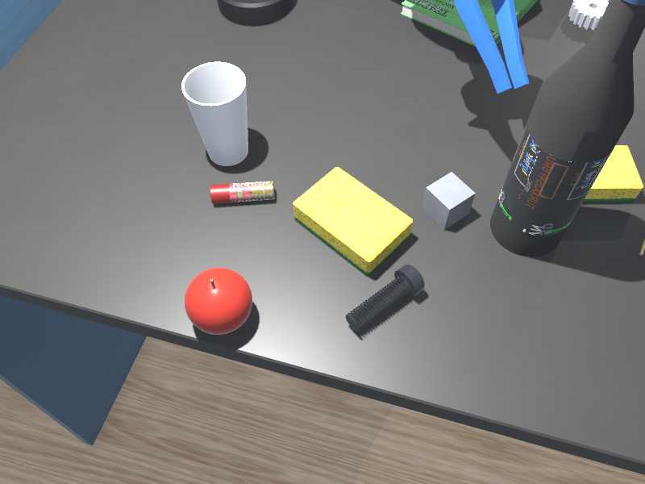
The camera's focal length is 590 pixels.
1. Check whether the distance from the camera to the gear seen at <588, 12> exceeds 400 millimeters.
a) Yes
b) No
a
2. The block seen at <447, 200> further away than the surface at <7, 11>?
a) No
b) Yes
a
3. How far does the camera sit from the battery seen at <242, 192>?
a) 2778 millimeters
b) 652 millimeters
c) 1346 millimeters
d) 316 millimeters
b
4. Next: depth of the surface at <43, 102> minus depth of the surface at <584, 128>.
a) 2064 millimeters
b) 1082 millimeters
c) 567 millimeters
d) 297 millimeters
d
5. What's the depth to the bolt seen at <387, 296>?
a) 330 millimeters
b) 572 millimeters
b
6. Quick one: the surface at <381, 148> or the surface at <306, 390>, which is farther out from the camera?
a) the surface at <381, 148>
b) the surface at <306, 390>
b
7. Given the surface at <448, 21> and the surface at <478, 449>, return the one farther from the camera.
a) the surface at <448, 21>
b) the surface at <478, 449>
b
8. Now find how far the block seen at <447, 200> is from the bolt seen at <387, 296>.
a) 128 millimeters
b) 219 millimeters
a
